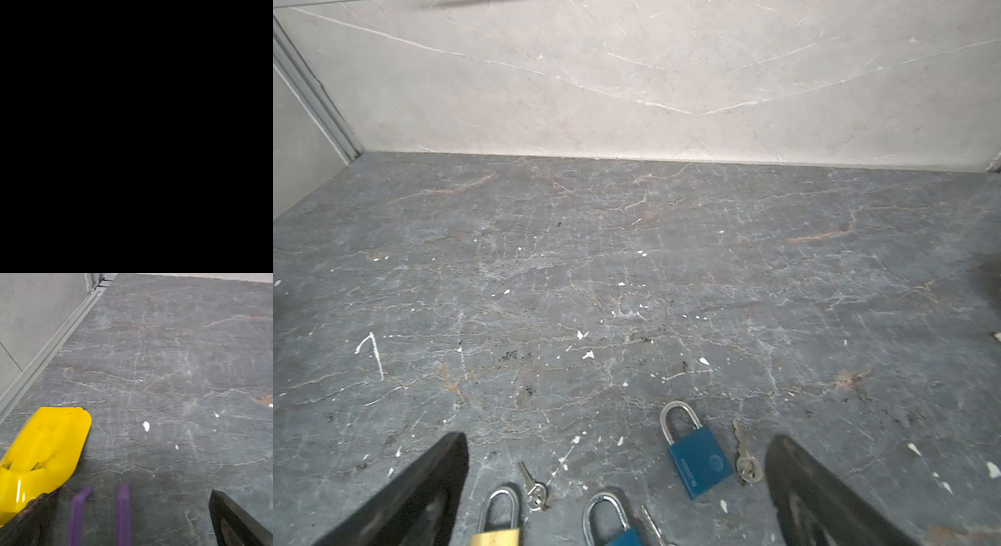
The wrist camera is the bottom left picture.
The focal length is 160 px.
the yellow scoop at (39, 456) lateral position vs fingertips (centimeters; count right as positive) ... -6.8
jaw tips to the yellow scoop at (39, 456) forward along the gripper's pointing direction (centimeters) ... 3.6
